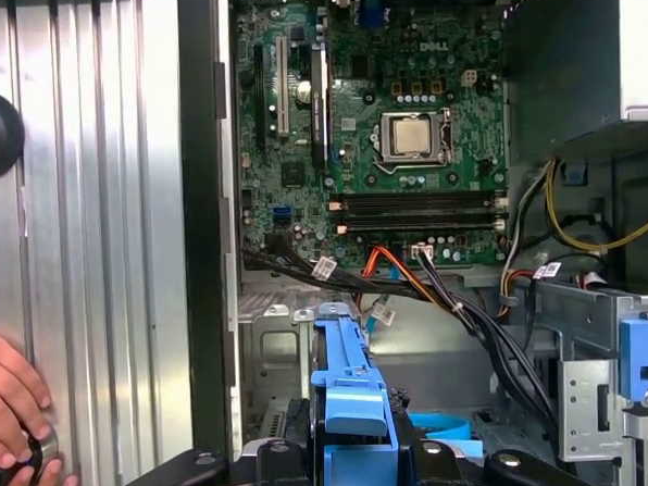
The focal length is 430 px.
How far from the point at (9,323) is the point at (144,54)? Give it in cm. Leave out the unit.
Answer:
28.8
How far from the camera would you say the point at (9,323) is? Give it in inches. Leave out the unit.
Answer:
15.9
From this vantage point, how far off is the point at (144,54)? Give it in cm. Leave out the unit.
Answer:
40.9
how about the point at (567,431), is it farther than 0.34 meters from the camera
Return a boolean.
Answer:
false
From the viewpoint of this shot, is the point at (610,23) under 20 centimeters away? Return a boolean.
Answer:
false
